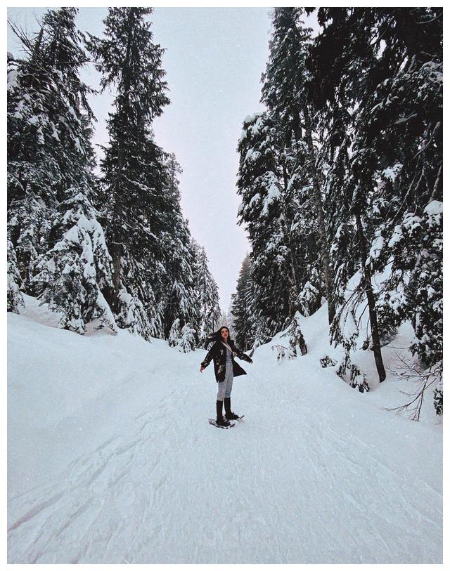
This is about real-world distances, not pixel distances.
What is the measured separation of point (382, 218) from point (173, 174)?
18.9 meters

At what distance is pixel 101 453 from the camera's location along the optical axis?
353cm

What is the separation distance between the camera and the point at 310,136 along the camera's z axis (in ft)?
37.2

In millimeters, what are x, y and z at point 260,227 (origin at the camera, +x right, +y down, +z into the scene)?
(1954, -3173, 12727)

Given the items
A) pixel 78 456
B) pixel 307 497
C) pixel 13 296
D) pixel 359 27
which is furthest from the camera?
pixel 13 296

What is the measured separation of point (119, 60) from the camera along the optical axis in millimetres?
10727

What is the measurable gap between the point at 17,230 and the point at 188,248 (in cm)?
1271

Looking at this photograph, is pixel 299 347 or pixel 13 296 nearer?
pixel 13 296

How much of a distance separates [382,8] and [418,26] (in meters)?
0.69

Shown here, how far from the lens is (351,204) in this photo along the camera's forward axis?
5199mm

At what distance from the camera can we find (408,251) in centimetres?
376

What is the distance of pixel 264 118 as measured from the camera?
1182 cm

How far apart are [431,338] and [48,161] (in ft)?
38.2

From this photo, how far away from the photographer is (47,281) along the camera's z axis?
7.41 metres

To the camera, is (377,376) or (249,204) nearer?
(377,376)

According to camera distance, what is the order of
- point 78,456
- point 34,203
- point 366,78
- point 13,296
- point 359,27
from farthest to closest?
point 34,203 > point 13,296 > point 366,78 > point 359,27 > point 78,456

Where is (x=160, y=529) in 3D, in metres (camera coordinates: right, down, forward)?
(-0.63, 2.38, 2.25)

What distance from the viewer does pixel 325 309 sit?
13508 millimetres

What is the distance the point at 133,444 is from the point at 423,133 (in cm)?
708

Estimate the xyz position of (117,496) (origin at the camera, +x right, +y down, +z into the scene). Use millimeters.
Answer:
(-1247, 2445, 2672)

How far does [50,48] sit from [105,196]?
4.91 metres

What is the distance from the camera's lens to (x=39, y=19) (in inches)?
227

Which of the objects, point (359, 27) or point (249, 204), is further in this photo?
point (249, 204)
